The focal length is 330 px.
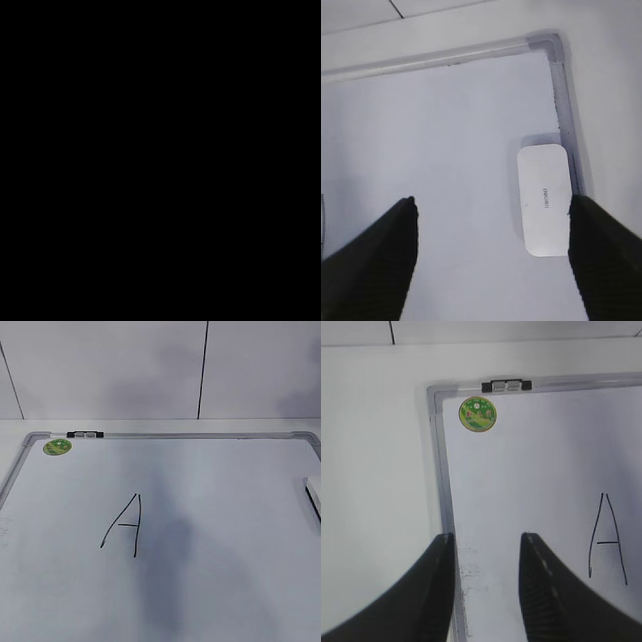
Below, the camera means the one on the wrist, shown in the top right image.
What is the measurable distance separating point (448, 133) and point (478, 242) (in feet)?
0.522

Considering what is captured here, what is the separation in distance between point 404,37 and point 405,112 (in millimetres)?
125

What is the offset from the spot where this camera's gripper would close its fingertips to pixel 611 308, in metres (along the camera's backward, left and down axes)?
(0.038, -0.029, 0.017)

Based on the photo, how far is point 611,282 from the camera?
8.4 cm

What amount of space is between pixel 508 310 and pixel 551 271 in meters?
0.072

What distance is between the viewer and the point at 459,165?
463 millimetres

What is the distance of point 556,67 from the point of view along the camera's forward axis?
460 mm

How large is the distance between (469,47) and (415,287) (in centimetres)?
34.9

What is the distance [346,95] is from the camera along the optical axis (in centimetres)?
52.2

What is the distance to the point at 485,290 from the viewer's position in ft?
1.399

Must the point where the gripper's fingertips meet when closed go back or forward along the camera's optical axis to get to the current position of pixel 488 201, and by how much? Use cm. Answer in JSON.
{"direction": "forward", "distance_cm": 32.3}

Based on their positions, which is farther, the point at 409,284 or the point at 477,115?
the point at 477,115

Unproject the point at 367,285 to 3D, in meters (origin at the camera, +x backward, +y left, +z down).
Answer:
(-0.078, 0.026, 0.029)

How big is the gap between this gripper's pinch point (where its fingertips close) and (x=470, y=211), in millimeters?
330

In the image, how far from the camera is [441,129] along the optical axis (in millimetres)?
479

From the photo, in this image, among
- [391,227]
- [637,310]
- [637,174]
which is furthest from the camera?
[637,174]

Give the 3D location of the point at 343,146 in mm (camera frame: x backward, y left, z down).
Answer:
(-507, 208, -22)

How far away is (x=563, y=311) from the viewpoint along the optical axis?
400mm

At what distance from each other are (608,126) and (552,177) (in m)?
0.108

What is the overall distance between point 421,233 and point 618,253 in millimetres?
401

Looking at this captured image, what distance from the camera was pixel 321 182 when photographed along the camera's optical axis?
504 mm

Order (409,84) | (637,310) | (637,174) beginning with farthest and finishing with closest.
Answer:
(409,84) > (637,174) > (637,310)

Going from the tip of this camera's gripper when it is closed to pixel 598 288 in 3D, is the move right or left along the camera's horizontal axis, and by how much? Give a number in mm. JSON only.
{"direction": "right", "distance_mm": 29}

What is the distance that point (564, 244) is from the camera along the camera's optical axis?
1.290 feet

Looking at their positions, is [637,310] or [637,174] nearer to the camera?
[637,310]

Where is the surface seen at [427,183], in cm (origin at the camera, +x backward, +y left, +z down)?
(-46.8, 7.7, 3.2)

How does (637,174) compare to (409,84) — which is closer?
(637,174)
